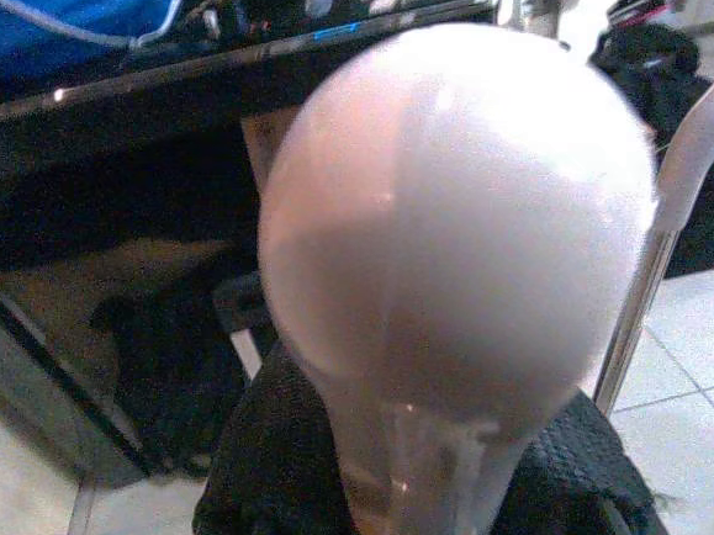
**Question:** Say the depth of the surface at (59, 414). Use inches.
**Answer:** approx. 30.6 in

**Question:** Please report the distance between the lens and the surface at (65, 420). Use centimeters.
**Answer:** approx. 78.7 cm

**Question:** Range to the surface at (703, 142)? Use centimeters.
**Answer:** approx. 24.9 cm

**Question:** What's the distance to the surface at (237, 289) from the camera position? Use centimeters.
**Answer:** approx. 59.3 cm

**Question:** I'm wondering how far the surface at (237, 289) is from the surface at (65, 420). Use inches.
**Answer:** approx. 16.9 in

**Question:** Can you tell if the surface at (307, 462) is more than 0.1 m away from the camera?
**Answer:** no

